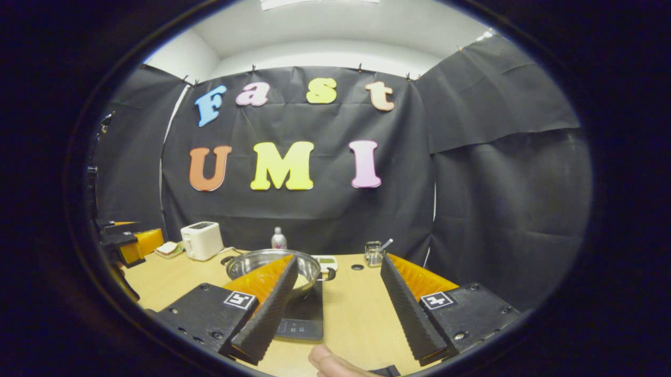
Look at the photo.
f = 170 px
Looking at the small bean tray @ (326, 259) and the pot @ (257, 261), what sits nearer the lens is the pot.
Looking at the cooktop @ (303, 315) and the point at (477, 232), what sits nearer the lens is the cooktop @ (303, 315).
The distance between the lens and the point at (362, 204) is 36.4 inches.
Along the camera's viewing axis, the point at (382, 308) is 13.2 inches out.
